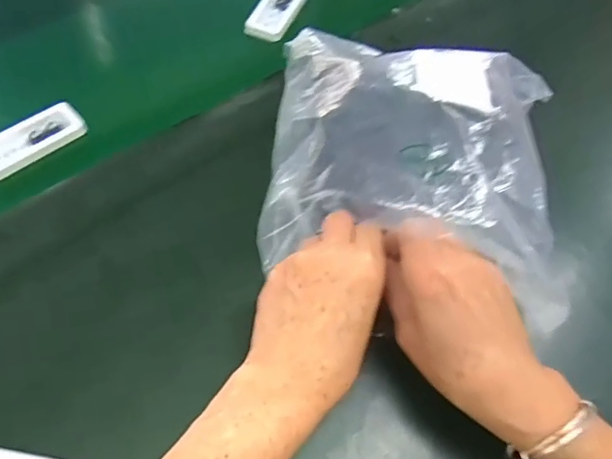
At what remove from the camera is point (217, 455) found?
240 millimetres

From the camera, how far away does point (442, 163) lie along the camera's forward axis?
0.328m

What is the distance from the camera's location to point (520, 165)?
36.1cm

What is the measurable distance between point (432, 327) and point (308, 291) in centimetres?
7.2

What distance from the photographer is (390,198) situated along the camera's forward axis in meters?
0.329

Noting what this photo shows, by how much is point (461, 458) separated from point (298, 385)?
0.128 meters

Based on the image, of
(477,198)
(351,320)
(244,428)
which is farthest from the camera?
(477,198)

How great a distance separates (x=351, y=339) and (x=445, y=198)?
0.106 meters

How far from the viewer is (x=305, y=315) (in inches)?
11.34

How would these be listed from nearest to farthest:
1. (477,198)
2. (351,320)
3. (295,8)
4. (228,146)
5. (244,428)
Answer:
(244,428) → (351,320) → (477,198) → (228,146) → (295,8)

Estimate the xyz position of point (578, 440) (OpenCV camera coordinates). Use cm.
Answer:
(14.1, 10.9, 27.3)

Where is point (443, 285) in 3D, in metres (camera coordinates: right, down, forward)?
(0.076, 0.031, 0.293)

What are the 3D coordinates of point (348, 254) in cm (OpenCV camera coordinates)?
(2.4, 1.5, 30.5)

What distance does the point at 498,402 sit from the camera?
0.279 meters

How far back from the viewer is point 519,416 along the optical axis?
0.276 meters

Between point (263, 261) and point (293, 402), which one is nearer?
point (293, 402)

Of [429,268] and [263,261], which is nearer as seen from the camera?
[429,268]

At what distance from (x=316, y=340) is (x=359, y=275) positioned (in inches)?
1.73

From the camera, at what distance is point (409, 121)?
34.1 centimetres

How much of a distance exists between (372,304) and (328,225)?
64mm

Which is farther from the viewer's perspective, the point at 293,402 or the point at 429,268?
the point at 429,268

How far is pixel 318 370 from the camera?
0.897 feet

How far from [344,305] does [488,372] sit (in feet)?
0.276
